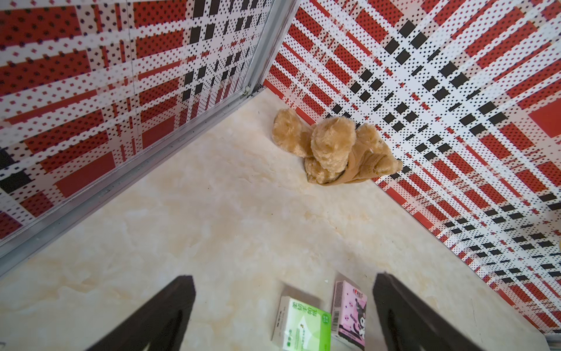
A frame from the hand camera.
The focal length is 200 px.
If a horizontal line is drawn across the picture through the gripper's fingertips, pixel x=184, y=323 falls below it.
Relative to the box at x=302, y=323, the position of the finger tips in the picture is higher.
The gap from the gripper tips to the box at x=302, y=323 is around 218 mm.
